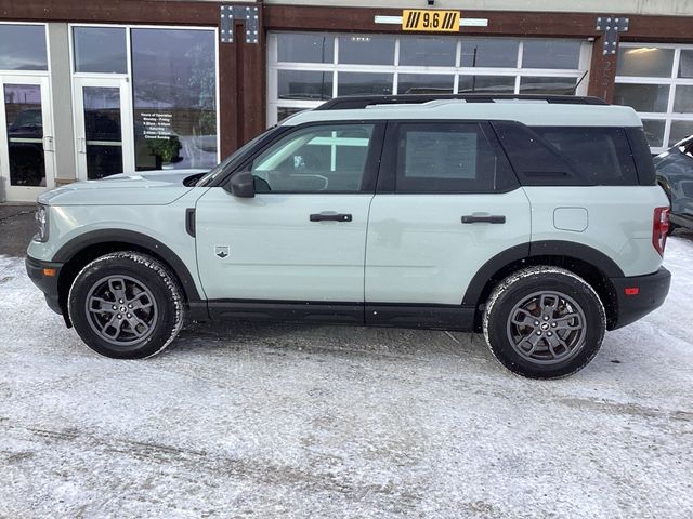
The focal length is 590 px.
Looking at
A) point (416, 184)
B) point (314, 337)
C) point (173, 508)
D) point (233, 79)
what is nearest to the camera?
point (173, 508)

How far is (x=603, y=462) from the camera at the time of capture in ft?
10.1

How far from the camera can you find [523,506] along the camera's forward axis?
2.70m

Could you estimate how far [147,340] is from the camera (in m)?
4.21

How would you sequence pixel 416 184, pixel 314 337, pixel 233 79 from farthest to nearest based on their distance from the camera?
pixel 233 79 → pixel 314 337 → pixel 416 184

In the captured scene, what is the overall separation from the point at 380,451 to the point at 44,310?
372 centimetres

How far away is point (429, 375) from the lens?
4.12 m

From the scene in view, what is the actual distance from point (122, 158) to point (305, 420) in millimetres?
9280

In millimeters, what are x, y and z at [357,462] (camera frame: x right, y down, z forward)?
(58, 1037, 3033)

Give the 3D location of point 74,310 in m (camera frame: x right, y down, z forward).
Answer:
(-1.92, 0.36, 4.20)

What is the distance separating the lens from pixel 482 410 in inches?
143

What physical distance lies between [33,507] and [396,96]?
3.38 meters

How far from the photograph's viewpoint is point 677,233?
31.4 ft

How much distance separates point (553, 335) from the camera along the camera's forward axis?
13.1 feet

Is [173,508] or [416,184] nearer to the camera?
[173,508]

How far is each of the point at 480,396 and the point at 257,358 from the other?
5.30ft

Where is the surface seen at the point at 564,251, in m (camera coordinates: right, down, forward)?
(1.44, -0.05, 3.91)

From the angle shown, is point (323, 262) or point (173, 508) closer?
point (173, 508)

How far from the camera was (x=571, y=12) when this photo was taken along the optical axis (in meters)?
10.9

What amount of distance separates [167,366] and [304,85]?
837cm

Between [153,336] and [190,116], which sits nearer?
[153,336]

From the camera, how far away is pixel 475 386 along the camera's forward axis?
396cm

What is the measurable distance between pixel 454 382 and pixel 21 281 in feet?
15.8
